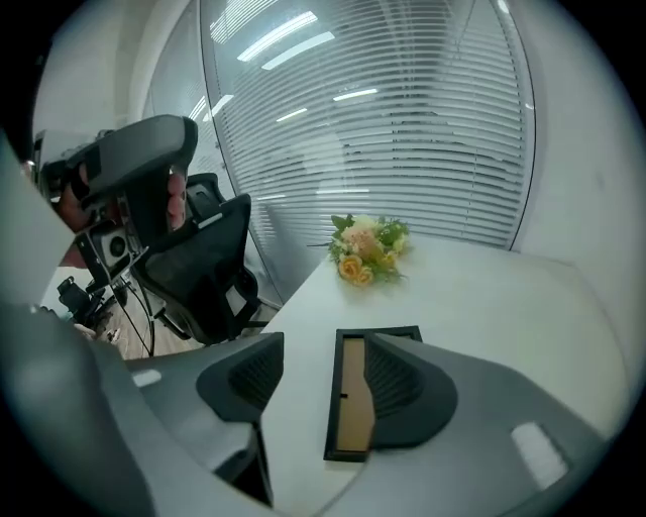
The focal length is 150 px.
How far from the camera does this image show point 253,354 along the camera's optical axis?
62mm

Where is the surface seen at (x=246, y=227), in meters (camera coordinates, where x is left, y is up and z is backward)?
(0.366, 0.144, -0.680)

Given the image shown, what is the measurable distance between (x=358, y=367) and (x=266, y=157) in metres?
0.690

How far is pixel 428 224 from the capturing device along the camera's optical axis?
392 mm

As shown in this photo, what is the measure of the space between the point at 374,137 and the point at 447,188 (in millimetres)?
236

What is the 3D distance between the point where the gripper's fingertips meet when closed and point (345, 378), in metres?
0.107

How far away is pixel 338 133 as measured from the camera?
36.9 cm

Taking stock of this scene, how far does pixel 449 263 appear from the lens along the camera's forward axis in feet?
0.939

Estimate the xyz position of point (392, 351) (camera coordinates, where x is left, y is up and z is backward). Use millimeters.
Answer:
(-35, -48, -66)

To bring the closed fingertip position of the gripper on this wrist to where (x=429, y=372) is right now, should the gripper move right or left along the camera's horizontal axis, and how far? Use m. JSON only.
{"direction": "right", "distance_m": 0.048}

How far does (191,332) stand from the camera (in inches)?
22.33

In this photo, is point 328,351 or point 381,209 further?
point 381,209

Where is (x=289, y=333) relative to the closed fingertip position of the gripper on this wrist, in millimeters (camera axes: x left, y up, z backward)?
(46, -66, -115)

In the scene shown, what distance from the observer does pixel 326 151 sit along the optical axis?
41.6cm

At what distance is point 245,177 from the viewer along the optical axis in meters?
0.622

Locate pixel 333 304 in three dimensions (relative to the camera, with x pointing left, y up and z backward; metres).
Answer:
(-0.018, -0.081, -0.257)

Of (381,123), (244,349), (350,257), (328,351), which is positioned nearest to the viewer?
(244,349)

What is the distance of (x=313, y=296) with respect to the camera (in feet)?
0.922

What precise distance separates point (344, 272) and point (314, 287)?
0.234ft

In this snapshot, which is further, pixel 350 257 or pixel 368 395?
pixel 350 257

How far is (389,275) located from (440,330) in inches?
5.24

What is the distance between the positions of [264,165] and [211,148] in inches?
15.27

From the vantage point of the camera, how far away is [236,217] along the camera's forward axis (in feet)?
1.896

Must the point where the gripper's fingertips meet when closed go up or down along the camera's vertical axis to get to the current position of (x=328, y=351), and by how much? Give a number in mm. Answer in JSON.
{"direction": "down", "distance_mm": 76}

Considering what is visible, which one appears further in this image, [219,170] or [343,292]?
[219,170]

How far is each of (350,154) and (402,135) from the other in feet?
0.498

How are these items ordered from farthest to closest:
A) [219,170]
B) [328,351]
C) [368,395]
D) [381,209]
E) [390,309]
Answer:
[219,170] > [381,209] > [390,309] > [328,351] > [368,395]
